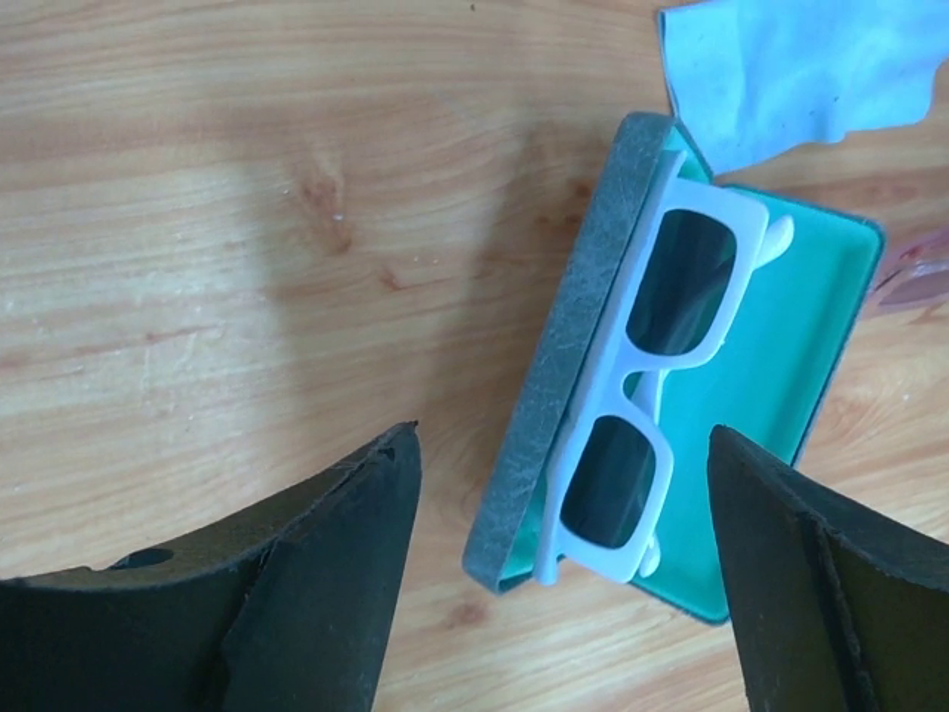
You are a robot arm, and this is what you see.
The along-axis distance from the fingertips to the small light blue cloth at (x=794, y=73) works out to 16 centimetres.
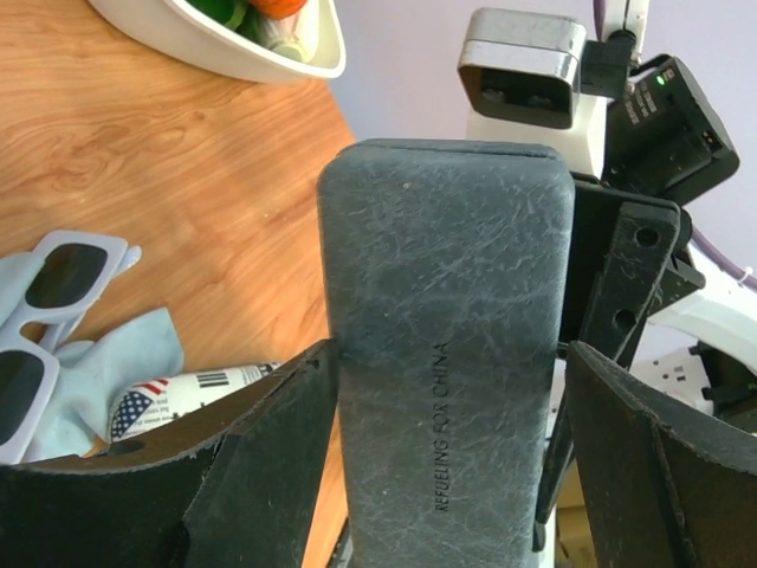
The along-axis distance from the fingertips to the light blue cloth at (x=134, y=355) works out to 9 centimetres.
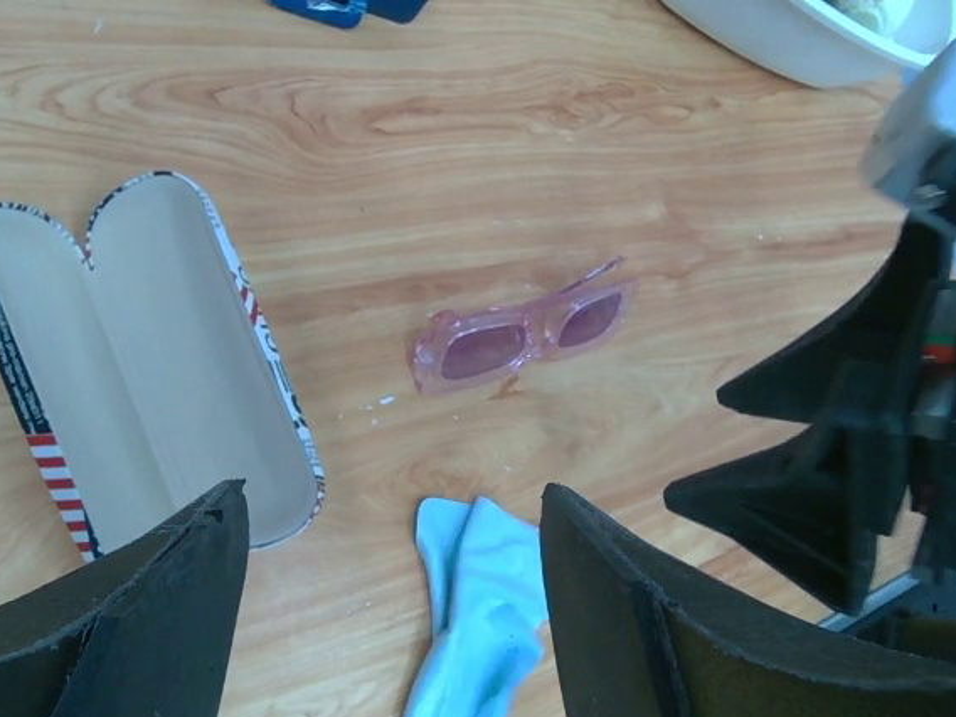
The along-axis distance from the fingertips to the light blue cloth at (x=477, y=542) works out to 10 centimetres.
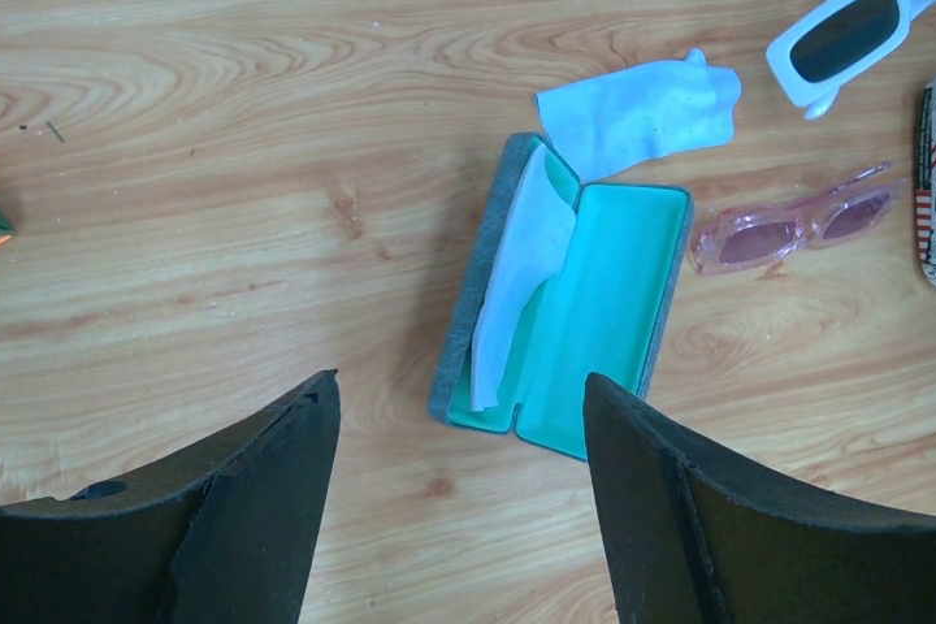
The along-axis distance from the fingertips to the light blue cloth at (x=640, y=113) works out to 24 centimetres.
